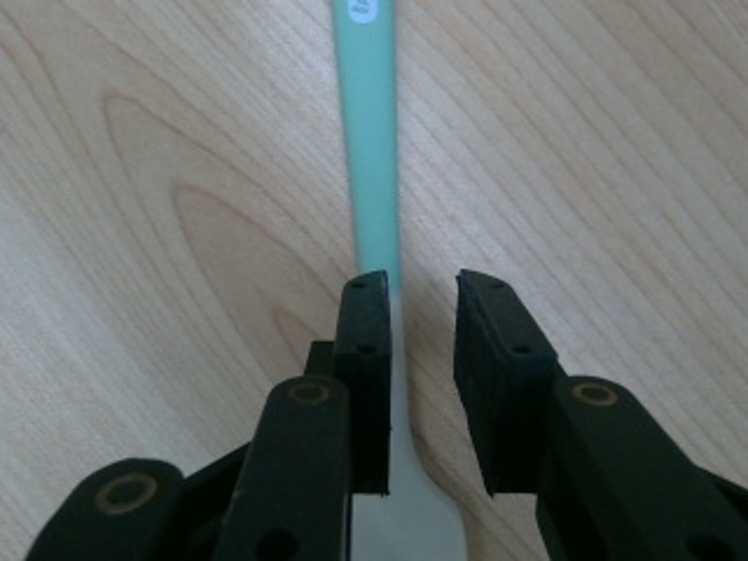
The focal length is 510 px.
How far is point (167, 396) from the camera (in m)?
0.126
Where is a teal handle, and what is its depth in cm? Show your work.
Position in the image: (368, 160)
Edge pixels: (346, 145), (395, 144)
Apparent size = √((395 − 346)² + (145 − 144)²) = 49 px
Physical size ≈ 1.2 cm
Depth = focal length × physical size / apparent size = 510 × 1.2 / 49 = 12.5 cm
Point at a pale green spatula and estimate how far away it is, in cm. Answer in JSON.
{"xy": [407, 522], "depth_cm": 12.6}
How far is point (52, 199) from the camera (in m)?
0.125
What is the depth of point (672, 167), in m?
0.127
